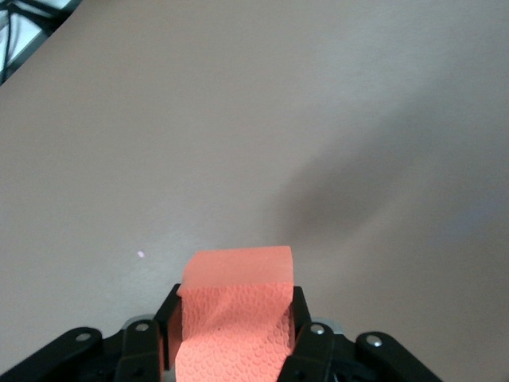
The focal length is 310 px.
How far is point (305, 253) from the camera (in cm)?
33.7
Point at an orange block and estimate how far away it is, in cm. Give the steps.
Position in the image: (235, 306)
Endpoints: (182, 313), (291, 313)
Span in the image = 291 - 182 = 109 px
True span: about 5.0 cm
Depth = focal length * true span / span in the image = 310 * 5.0 / 109 = 14.2 cm
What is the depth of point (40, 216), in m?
0.352
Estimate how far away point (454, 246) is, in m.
0.328
